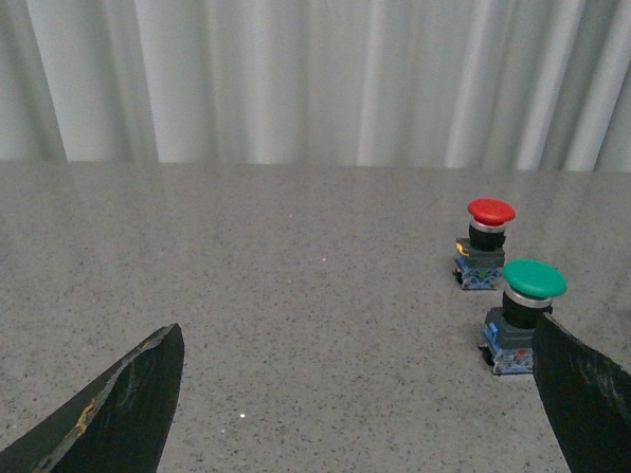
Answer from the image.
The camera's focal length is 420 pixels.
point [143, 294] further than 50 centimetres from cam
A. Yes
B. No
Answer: B
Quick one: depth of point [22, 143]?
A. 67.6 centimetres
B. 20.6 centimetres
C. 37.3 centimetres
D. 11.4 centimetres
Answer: A
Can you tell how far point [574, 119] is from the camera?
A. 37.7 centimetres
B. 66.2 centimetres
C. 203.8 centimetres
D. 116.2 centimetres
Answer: B
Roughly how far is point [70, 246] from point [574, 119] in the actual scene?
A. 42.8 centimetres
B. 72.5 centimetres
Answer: B
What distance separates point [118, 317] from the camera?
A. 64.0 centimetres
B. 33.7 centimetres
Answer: B
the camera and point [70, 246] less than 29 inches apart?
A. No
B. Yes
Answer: B
